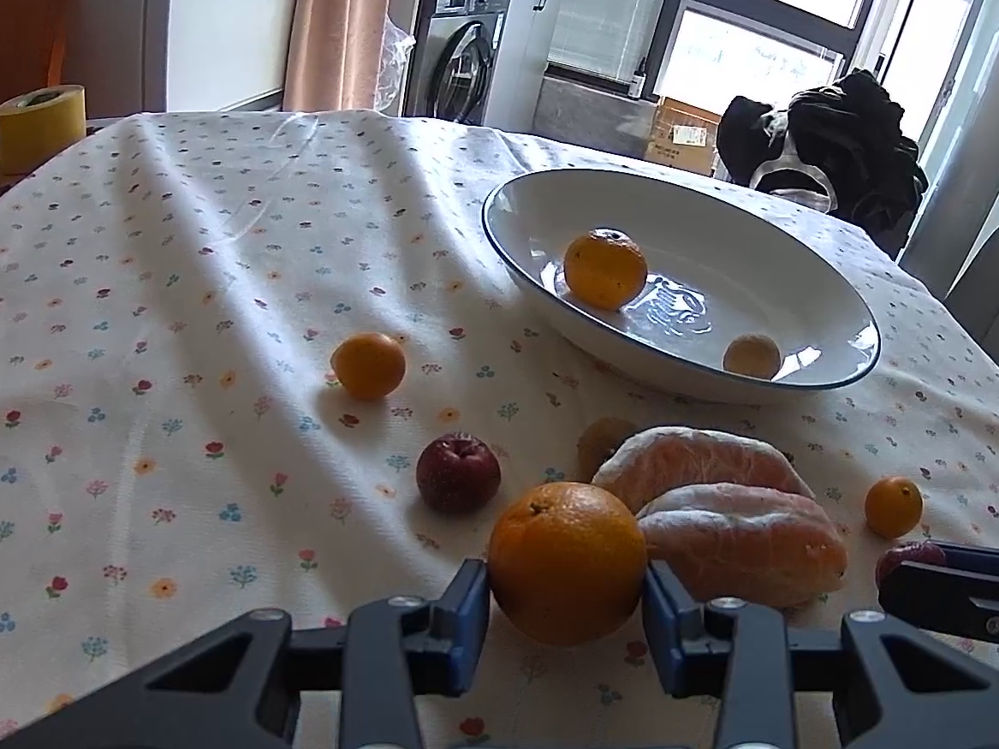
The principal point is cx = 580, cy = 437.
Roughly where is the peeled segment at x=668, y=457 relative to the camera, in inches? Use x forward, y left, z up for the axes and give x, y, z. [7.5, -1.2, -0.4]
